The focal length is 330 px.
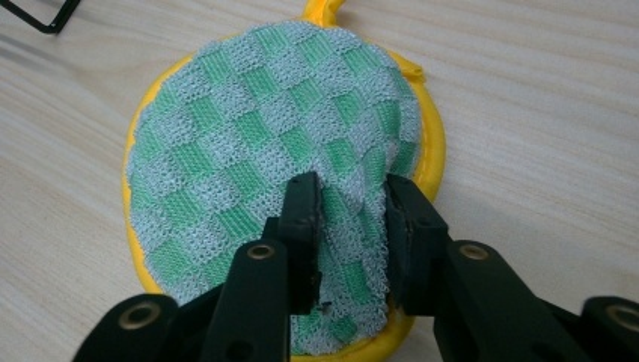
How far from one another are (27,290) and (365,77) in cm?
16.7

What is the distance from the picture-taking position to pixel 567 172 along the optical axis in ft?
0.381

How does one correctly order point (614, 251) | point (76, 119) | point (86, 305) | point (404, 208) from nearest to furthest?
1. point (404, 208)
2. point (614, 251)
3. point (86, 305)
4. point (76, 119)

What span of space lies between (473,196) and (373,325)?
0.065 m

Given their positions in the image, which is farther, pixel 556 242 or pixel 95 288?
pixel 95 288

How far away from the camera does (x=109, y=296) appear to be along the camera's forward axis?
134mm

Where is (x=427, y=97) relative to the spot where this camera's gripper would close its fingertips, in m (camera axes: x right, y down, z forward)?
(0.034, -0.039, 0.016)

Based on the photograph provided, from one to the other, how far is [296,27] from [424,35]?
0.215 ft

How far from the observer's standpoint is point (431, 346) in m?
0.097

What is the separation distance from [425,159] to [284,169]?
4.9 centimetres

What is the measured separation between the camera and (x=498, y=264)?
6.3 centimetres

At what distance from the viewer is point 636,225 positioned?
0.357 feet

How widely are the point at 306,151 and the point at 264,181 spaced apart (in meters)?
0.014

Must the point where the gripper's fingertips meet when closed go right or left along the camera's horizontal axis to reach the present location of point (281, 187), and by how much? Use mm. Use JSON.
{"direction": "left", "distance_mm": 19}

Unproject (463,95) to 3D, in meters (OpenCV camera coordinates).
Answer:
(0.057, -0.034, 0.129)

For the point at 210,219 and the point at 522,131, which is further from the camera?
the point at 522,131

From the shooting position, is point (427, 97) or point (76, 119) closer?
point (427, 97)

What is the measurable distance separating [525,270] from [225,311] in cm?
10.4

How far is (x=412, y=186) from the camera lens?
0.283 feet

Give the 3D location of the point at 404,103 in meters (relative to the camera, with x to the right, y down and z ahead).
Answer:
(0.025, -0.023, 0.096)

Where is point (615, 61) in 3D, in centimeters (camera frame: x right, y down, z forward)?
(11.2, -4.5, 12.3)

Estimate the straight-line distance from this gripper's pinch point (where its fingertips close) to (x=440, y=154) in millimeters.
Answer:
38

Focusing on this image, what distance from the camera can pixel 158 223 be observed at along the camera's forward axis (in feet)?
0.299

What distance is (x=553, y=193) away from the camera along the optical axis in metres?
0.115

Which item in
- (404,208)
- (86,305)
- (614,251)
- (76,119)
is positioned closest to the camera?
(404,208)

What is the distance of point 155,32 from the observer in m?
0.163

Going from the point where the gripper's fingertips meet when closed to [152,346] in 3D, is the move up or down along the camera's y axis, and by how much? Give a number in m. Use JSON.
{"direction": "down", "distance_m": 0.019}
